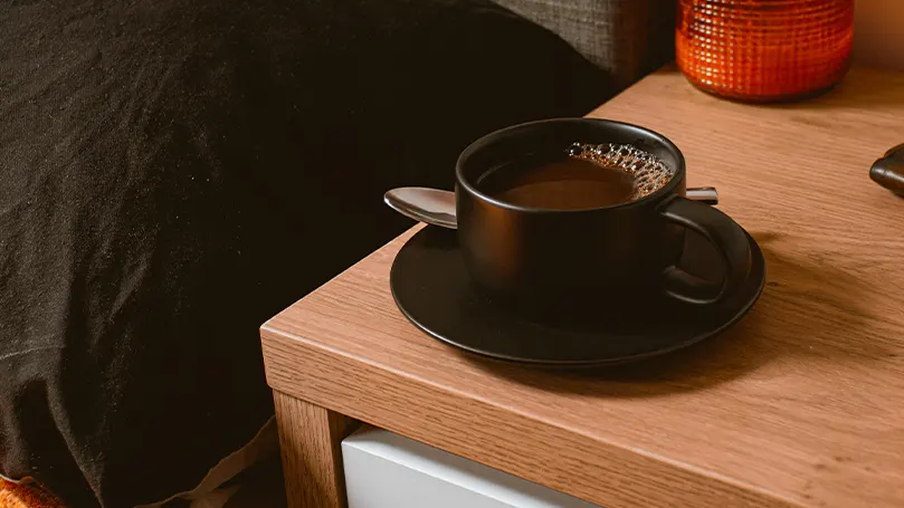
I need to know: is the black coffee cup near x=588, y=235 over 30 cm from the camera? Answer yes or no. Yes.
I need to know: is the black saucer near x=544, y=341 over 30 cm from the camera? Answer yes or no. Yes.
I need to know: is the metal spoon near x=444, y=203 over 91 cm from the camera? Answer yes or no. No.
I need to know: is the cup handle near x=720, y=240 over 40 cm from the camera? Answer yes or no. Yes.
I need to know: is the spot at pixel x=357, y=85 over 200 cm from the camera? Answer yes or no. No.
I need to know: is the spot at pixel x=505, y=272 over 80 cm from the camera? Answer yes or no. No.
